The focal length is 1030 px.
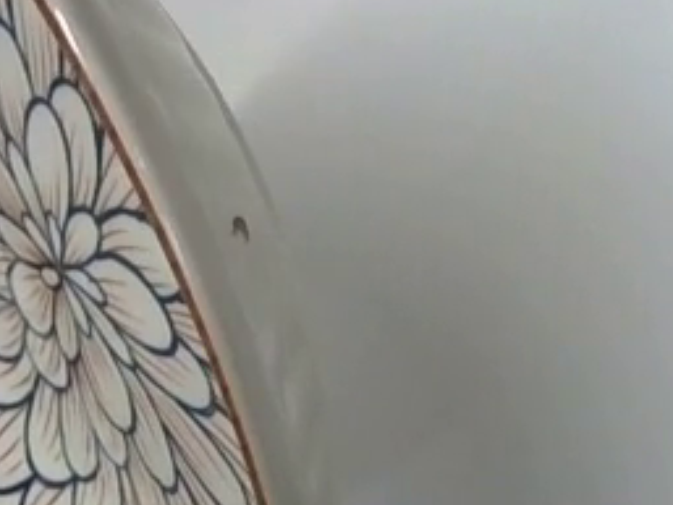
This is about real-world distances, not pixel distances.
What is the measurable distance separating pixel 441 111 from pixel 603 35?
5.0 centimetres

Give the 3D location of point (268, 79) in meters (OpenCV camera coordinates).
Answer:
(-0.022, -0.055, 0.344)

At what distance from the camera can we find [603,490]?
269 mm

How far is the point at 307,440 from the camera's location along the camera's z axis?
0.401 ft

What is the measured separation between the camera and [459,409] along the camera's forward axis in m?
0.29

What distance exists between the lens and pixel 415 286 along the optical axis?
30.6 cm

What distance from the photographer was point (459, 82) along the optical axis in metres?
0.30

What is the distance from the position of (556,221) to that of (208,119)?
0.18 m

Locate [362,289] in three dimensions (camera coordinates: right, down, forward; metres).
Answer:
(0.008, 0.012, 0.316)

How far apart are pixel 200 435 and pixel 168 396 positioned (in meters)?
0.01

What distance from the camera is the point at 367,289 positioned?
0.32 metres

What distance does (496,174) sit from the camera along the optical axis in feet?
0.96

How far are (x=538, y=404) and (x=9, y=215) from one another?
0.15m

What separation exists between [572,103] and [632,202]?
3.2 cm

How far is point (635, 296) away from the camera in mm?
268

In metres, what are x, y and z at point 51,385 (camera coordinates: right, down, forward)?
(-0.063, 0.029, 0.223)

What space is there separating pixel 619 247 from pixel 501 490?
0.07 meters

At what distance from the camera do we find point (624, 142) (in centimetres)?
27.4
